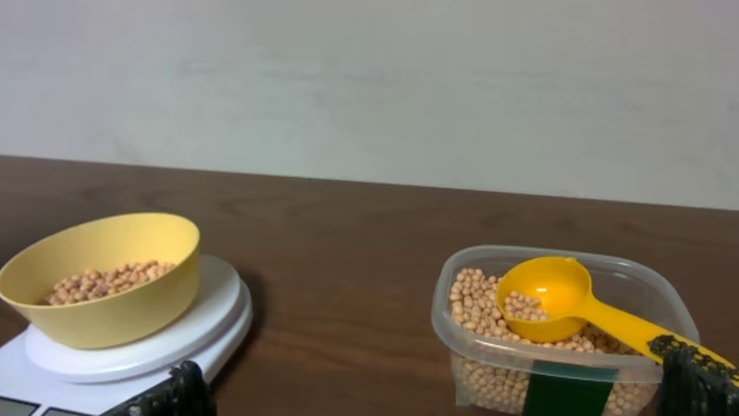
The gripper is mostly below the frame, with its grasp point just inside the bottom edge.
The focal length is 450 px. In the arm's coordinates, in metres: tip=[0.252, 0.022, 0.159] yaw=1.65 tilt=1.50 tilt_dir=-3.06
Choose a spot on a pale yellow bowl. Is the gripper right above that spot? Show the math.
Pale yellow bowl: pixel (107, 311)
Spot straight below the gripper: below the picture
Gap right in the picture ≈ -0.188 m
Gap up in the picture ≈ 0.144 m
Picture right, in the arm's axes = (cos(yaw), sin(yaw)) = (cos(1.65), sin(1.65)) = (-0.079, 0.997)
Picture up, in the arm's axes = (-sin(yaw), cos(yaw)) = (-0.997, -0.079)
Move = gap right × picture right + gap up × picture up = -0.188 × (-0.079, 0.997) + 0.144 × (-0.997, -0.079) = (-0.129, -0.199) m
Target = tip + move = (0.252, 0.022) + (-0.129, -0.199) = (0.123, -0.177) m
Length of the move = √((-0.129)² + (-0.199)²) = 0.237 m
Lined up (within 0.02 m)? 0.237 ≥ 0.02, so no
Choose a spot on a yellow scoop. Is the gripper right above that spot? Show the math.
Yellow scoop: pixel (549, 293)
Spot straight below the gripper: below the picture
Gap right in the picture ≈ 0.088 m
Gap up in the picture ≈ 0.204 m
Picture right, in the arm's axes = (cos(yaw), sin(yaw)) = (cos(1.65), sin(1.65)) = (-0.079, 0.997)
Picture up, in the arm's axes = (-sin(yaw), cos(yaw)) = (-0.997, -0.079)
Move = gap right × picture right + gap up × picture up = 0.088 × (-0.079, 0.997) + 0.204 × (-0.997, -0.079) = (-0.210, 0.072) m
Target = tip + move = (0.252, 0.022) + (-0.210, 0.072) = (0.042, 0.094) m
Length of the move = √((-0.210)² + 0.072²) = 0.222 m
Lined up (within 0.02 m)? 0.222 ≥ 0.02, so no
